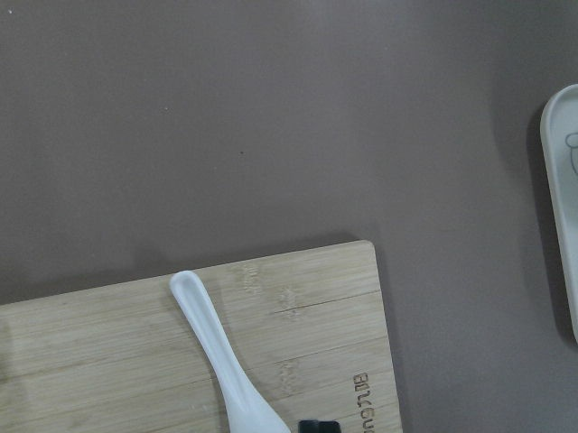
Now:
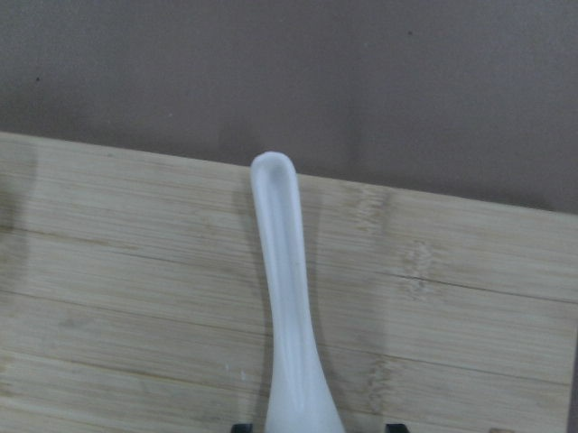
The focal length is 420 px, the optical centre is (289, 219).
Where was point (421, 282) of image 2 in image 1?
[293, 310]
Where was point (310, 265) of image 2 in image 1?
[225, 325]
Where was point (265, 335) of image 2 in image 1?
[211, 378]
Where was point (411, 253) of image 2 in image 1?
[282, 295]
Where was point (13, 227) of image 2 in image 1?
[8, 378]
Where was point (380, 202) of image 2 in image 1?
[256, 272]
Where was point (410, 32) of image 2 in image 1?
[240, 152]
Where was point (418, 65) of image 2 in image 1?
[252, 172]
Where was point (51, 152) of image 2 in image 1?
[17, 315]
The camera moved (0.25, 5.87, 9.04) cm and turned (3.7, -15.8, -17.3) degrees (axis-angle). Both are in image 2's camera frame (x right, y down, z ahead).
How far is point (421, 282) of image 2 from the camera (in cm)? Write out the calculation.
In image 1: (293, 310)
Lens distortion: small
With the camera's turn undone = (293, 310) rotated by (-3.7, 15.8, 17.3) degrees = (378, 357)
Shift in y = 357 − 282 = 75 px
Pixels from centre = 357 − 219 = 138 px
Depth = (focal length × move down − pixels from centre × move ahead) ÷ shift = (420 × 5.87 − 138 × 9.04) ÷ 75 = (2465.4 − 1247.52) ÷ 75 = 1217.88 ÷ 75 = 16.2 cm
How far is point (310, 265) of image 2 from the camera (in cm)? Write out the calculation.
In image 1: (225, 325)
Lens distortion: small
With the camera's turn undone = (225, 325) rotated by (-3.7, 15.8, 17.3) degrees = (307, 346)
Shift in y = 346 − 265 = 81 px
Pixels from centre = 346 − 219 = 127 px
Depth = (focal length × move down − pixels from centre × move ahead) ÷ shift = (420 × 5.87 − 127 × 9.04) ÷ 81 = (2465.4 − 1148.08) ÷ 81 = 1317.32 ÷ 81 = 16.3 cm
